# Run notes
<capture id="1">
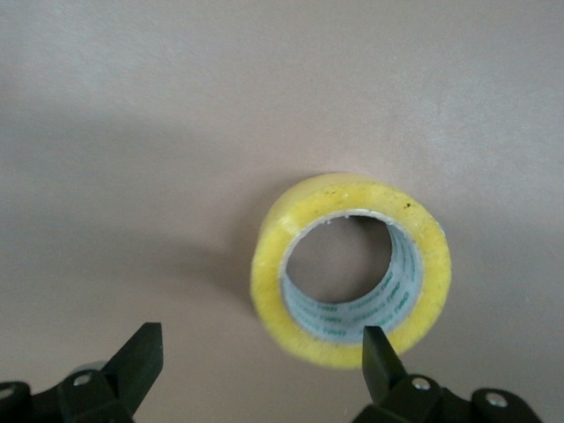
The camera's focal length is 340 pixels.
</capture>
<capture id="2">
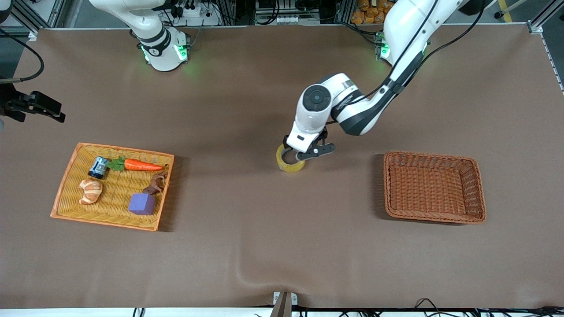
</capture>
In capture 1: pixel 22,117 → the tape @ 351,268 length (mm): 230
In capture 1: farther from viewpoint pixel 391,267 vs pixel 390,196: pixel 391,267
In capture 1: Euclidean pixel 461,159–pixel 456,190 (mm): 20
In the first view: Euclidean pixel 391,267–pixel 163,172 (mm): 160
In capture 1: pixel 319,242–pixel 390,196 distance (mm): 67
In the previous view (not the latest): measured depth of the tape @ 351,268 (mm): 234
